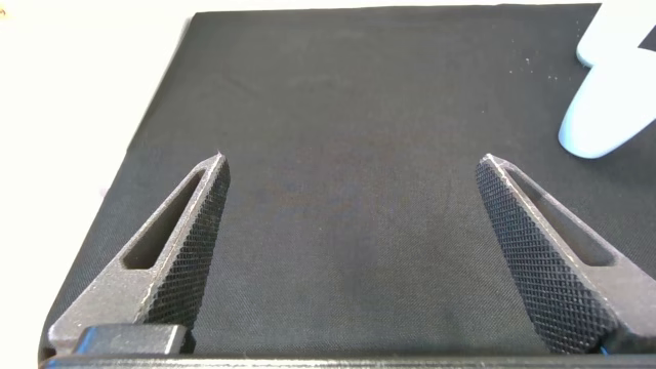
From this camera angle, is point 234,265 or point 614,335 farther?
point 234,265

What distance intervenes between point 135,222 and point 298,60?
0.338 meters

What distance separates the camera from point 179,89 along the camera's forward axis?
494mm

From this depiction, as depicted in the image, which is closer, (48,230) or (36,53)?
(48,230)

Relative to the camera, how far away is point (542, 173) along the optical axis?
37.3cm

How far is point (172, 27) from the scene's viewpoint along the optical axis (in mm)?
609

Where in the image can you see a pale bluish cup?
(610,113)

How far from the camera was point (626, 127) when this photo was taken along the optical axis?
0.321 meters

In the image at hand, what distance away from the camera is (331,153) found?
16.01 inches

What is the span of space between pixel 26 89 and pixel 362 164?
0.521 metres

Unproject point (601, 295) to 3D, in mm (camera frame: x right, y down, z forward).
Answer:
(58, 23, 68)

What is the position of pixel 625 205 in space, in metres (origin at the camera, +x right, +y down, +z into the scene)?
(0.316, 0.023, 0.340)

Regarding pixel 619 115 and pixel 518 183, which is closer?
pixel 518 183

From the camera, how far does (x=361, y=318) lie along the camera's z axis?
292mm

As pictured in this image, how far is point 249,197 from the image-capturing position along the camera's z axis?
14.66 inches

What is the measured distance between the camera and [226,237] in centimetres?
34.5

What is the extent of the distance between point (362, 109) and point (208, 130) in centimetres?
20.9

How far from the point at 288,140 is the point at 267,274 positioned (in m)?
0.176
